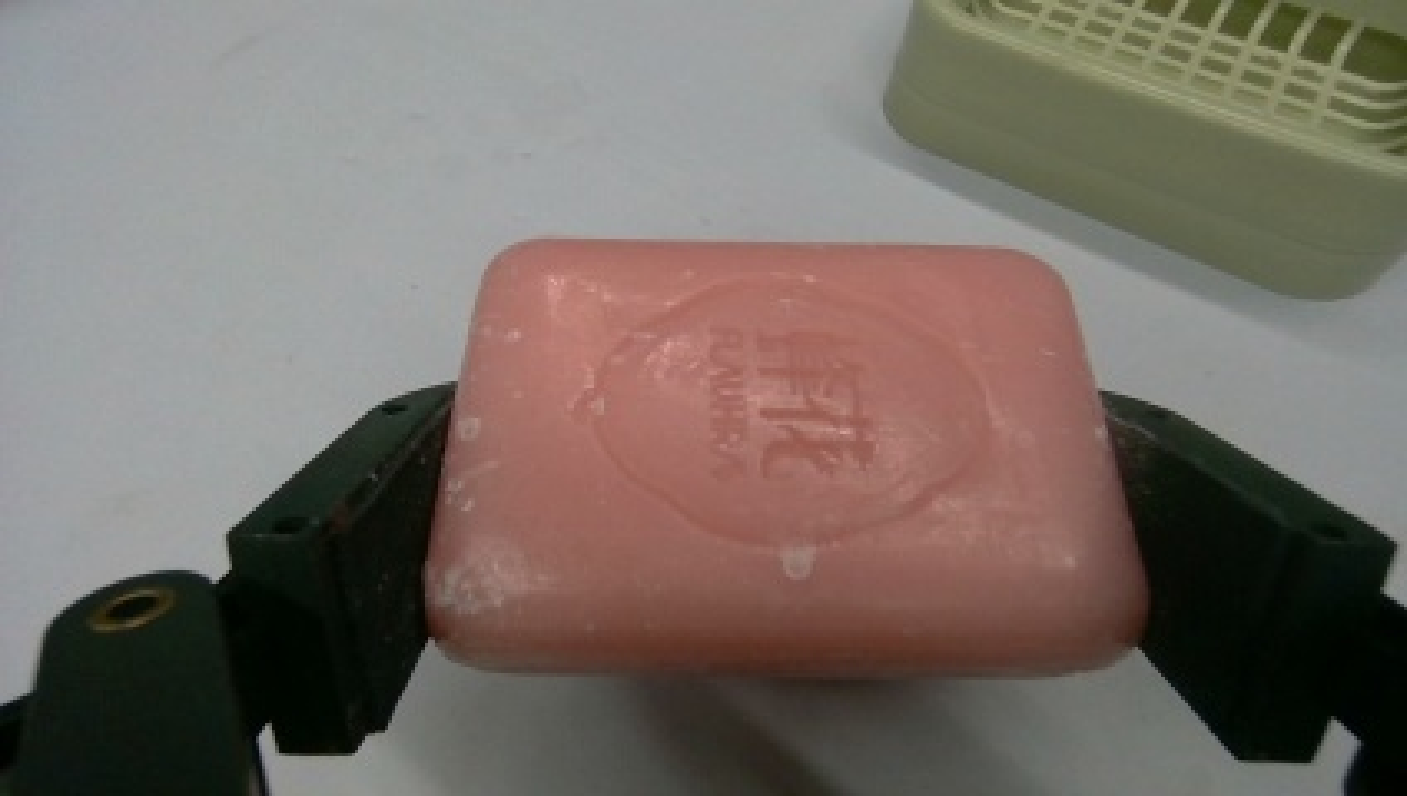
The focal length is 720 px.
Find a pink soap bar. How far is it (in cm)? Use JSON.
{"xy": [778, 482], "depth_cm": 7.4}
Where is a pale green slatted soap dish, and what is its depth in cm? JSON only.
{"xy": [1199, 117], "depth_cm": 14.8}
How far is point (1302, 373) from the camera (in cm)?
15.1
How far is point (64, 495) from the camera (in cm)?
14.4
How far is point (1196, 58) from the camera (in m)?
0.181
